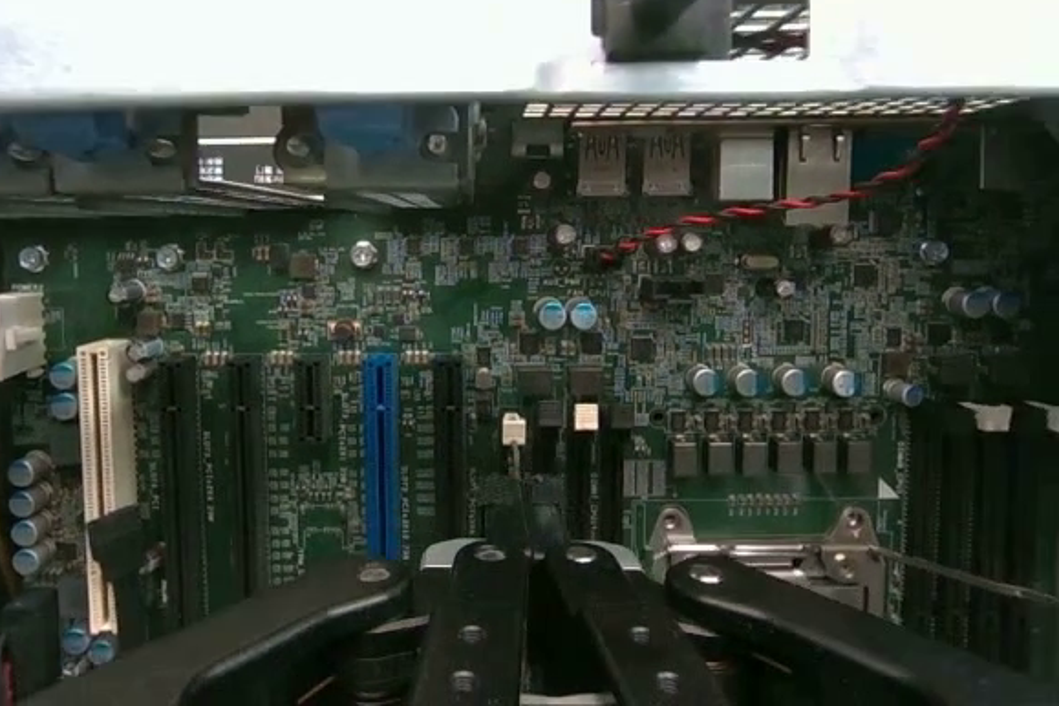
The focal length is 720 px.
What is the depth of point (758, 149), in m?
0.189
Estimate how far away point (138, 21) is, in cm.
6.6
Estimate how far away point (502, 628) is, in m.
0.084
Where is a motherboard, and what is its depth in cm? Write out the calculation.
Location: (337, 381)
Endpoints: (23, 386), (1027, 380)
Size in pixels = √((1027 - 23)² + (386 - 380)²) = 1004 px
True size ≈ 31.1 cm
Depth = focal length × true size / size in pixels = 720 × 31.1 / 1004 = 22.3 cm
